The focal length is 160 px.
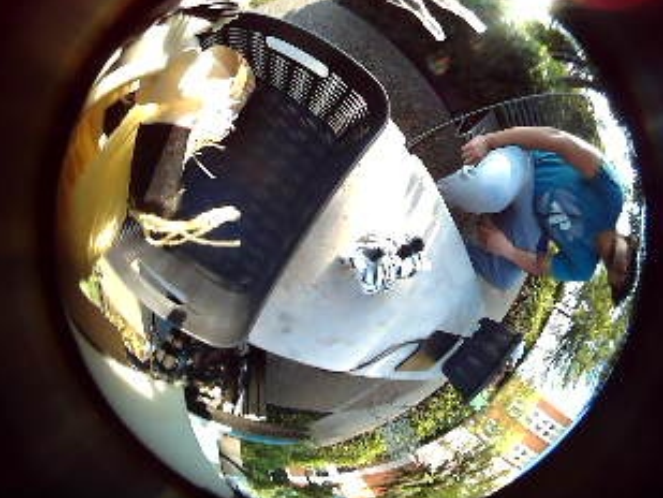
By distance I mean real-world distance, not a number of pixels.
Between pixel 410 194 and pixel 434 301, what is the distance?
371 millimetres

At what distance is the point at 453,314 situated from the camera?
1.784 ft

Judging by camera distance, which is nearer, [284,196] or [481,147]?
[284,196]

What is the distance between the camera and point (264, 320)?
13.53 inches

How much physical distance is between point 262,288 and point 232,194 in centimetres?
16.4

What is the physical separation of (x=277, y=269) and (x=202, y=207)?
0.197 m

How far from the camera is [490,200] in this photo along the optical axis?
293mm

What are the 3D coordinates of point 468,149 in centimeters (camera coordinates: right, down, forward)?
(47.3, -33.2, 36.5)

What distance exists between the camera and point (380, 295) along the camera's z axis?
0.386m

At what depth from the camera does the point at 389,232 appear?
0.333 meters

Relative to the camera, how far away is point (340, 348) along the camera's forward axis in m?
0.430

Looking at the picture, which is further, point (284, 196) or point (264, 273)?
point (284, 196)

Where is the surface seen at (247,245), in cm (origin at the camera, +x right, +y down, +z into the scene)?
(-14.6, -0.3, 26.7)

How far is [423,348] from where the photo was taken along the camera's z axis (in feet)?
1.768

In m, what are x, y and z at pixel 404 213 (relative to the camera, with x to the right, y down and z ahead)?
(0.161, -0.075, 0.327)

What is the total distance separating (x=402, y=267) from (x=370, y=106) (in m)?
0.255

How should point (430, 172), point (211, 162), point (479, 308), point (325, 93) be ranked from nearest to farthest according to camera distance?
point (325, 93) < point (211, 162) < point (479, 308) < point (430, 172)

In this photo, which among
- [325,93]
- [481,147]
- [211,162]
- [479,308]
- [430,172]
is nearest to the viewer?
[325,93]

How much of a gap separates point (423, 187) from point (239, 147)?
386 mm

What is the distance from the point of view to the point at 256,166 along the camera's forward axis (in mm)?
229

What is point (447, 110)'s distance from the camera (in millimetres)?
708

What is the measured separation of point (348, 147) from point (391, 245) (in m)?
0.178

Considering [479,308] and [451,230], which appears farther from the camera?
[479,308]
